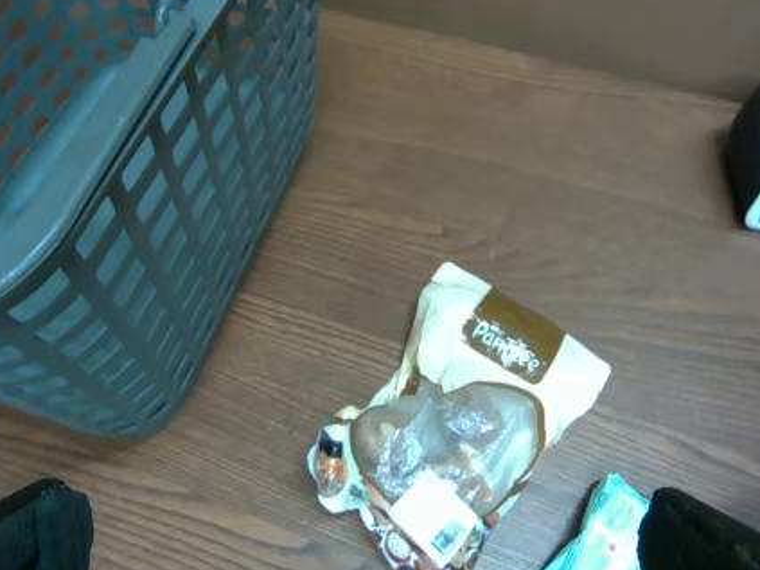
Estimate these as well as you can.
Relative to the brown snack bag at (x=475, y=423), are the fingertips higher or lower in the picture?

Lower.

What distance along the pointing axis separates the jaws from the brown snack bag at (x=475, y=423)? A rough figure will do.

0.26 m.

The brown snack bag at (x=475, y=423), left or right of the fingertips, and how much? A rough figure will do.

Right 0.08 m.

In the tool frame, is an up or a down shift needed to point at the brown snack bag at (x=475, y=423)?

Down.

